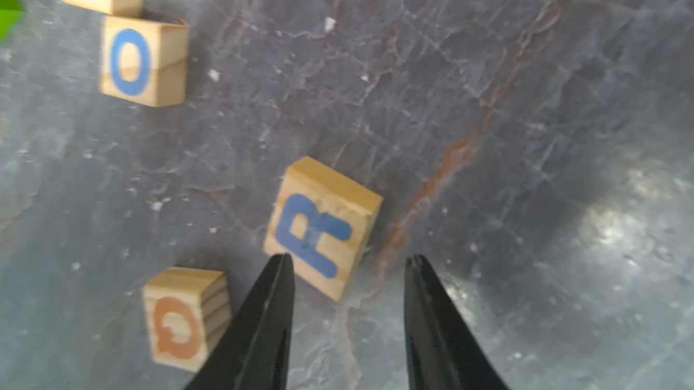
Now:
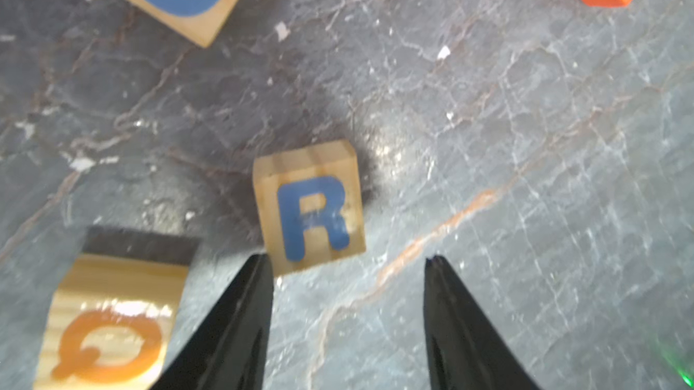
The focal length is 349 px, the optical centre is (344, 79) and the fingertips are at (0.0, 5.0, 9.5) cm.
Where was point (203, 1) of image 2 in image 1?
[144, 79]
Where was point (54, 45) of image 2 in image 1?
[129, 139]
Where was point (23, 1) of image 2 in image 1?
[114, 122]
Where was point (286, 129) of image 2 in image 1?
[242, 145]
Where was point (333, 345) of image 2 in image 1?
[362, 354]
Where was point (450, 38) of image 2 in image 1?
[328, 8]
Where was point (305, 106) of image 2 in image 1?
[247, 122]
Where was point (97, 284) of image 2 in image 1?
[165, 282]
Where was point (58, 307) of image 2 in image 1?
[147, 297]
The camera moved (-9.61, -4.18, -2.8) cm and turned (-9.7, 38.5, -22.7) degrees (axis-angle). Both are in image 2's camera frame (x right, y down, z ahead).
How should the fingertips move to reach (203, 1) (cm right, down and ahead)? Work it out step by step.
In image 1: (144, 79)
Lens distortion: small
With the camera's turn undone = (144, 79) rotated by (9.7, -38.5, 22.7) degrees = (-492, -306)
Parallax in x = -492 - 203 = -695 px
Pixels from centre = -492 - 344 = -836 px
Depth = (focal length * move right - pixels from centre * move ahead) / parallax = (349 * (-9.61) - (-836) * (-2.8)) / (-695) = (-3353.89 - 2340.8) / (-695) = -5694.69 / (-695) = 8.2 cm
Right of the camera = (x - centre x) * depth / focal length = (203 - 344) * 8.2 / 349 = -3.3 cm
Down from the camera = (y - centre y) * depth / focal length = (1 - 79) * 8.2 / 349 = -1.8 cm
Offset = (right, down, depth) - fingertips = (-3.3, -1.8, 8.2) - (0.0, 5.0, 9.5) = (-3.3, -6.8, -1.3) cm
Is that point where the fingertips would close? no
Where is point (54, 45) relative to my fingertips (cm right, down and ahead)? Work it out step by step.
In image 1: (129, 139)
Lens distortion: small
With the camera's turn undone = (129, 139) rotated by (9.7, -38.5, 22.7) degrees = (-633, -199)
Parallax in x = -633 - 54 = -687 px
Pixels from centre = -633 - 344 = -977 px
Depth = (focal length * move right - pixels from centre * move ahead) / parallax = (349 * (-9.61) - (-977) * (-2.8)) / (-687) = (-3353.89 - 2735.6) / (-687) = -6089.49 / (-687) = 8.9 cm
Right of the camera = (x - centre x) * depth / focal length = (54 - 344) * 8.9 / 349 = -7.4 cm
Down from the camera = (y - centre y) * depth / focal length = (45 - 79) * 8.9 / 349 = -0.9 cm
Offset = (right, down, depth) - fingertips = (-7.4, -0.9, 8.9) - (0.0, 5.0, 9.5) = (-7.4, -5.9, -0.6) cm
Is that point where the fingertips would close? no
